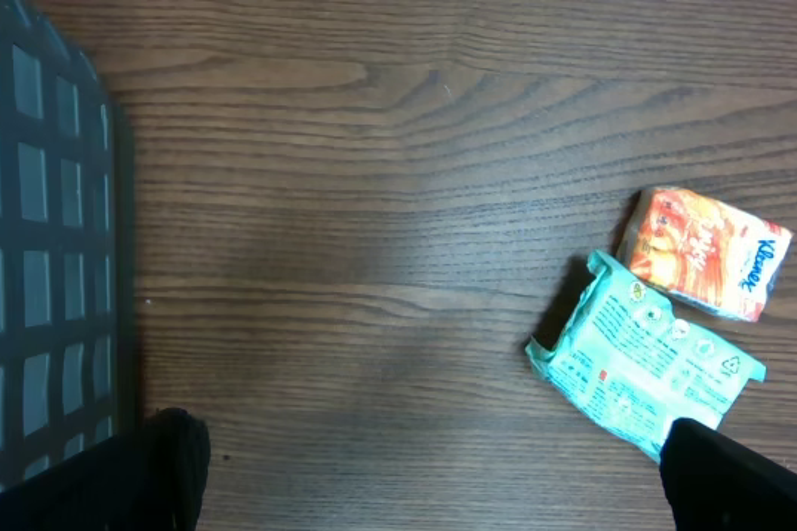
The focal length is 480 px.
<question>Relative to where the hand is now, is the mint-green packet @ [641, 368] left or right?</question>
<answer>Easy: right.</answer>
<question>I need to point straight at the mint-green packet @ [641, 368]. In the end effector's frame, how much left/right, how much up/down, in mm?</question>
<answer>It's 111 millimeters right and 84 millimeters down in the gripper's frame.</answer>
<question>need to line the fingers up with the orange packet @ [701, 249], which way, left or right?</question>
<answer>Hmm, right.</answer>
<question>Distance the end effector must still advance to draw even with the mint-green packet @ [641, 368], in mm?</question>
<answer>That'd be 132 millimeters.</answer>
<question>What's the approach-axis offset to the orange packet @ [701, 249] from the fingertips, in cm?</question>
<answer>That'd be 15.8 centimeters.</answer>
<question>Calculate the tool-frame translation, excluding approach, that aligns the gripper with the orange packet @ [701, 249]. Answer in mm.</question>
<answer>The alignment correction needed for the orange packet @ [701, 249] in the gripper frame is 141 millimeters right and 28 millimeters down.</answer>
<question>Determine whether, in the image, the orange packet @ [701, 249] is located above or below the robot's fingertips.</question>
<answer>The orange packet @ [701, 249] appears above the robot's fingertips in the image.</answer>
